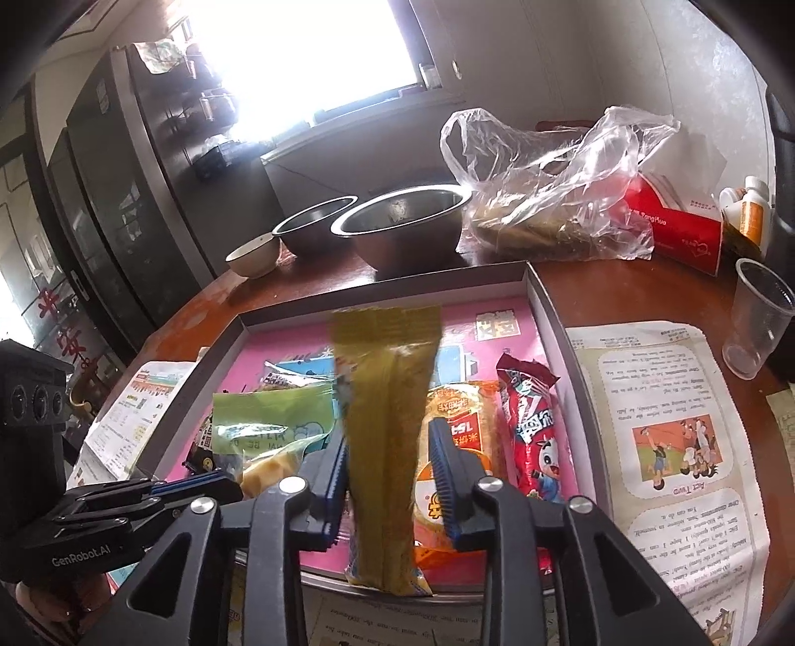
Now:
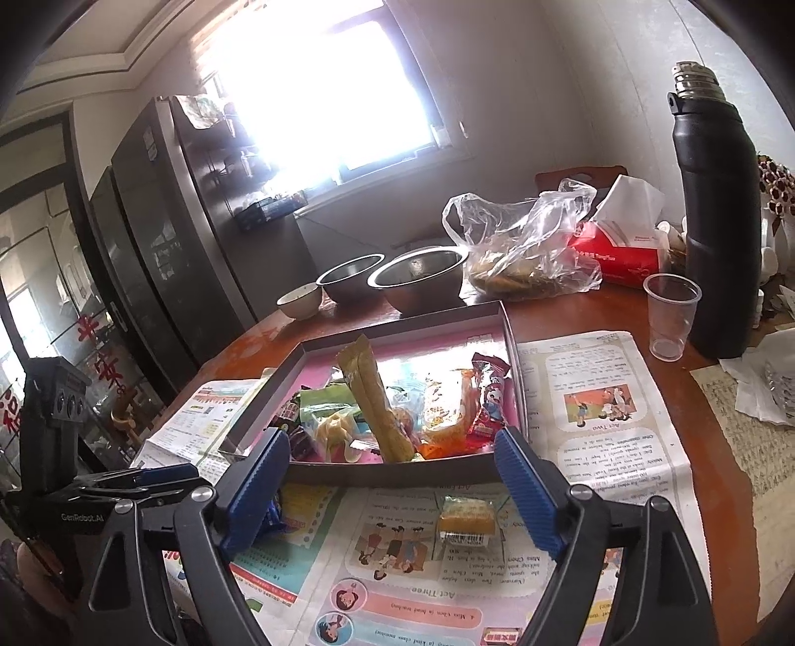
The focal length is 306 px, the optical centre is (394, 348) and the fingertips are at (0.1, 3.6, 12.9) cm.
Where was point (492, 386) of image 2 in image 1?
[536, 416]
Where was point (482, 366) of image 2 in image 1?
[516, 382]
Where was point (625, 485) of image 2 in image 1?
[706, 586]
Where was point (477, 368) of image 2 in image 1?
[507, 383]
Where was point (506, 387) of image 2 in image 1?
[555, 416]
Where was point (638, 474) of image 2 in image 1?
[721, 567]
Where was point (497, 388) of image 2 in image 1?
[543, 420]
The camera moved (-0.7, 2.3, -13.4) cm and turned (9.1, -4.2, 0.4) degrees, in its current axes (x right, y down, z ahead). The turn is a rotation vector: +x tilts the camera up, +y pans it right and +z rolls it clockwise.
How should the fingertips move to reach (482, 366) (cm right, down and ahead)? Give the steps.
In image 1: (516, 382)
Lens distortion: small
Corrected for the turn = (516, 382) rotated by (-9.1, 4.2, -0.4) degrees = (548, 434)
Parallax in y = 434 - 366 = 68 px
Pixels from centre = 434 - 348 = 86 px
Depth = (focal length * move down - pixels from centre * move ahead) / parallax = (306 * 2.3 - 86 * (-13.4)) / 68 = (703.8 - (-1152.4)) / 68 = 1856.2 / 68 = 27.3 cm
Right of the camera: about 8.1 cm
Down from the camera: about 1.7 cm
Offset = (right, down, depth) - fingertips = (8.1, 1.7, 27.3) - (0.1, 3.6, 12.9) = (8.0, -1.9, 14.4) cm
Is that point where the fingertips would close? no
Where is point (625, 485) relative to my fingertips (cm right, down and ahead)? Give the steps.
In image 1: (706, 586)
Lens distortion: too large to triangulate
Estimated depth: about 15.1 cm
Right of the camera: about 16.2 cm
Down from the camera: about 9.6 cm
Offset = (right, down, depth) - fingertips = (16.2, 9.6, 15.1) - (0.1, 3.6, 12.9) = (16.1, 6.0, 2.2) cm
Is that point where the fingertips would close? no
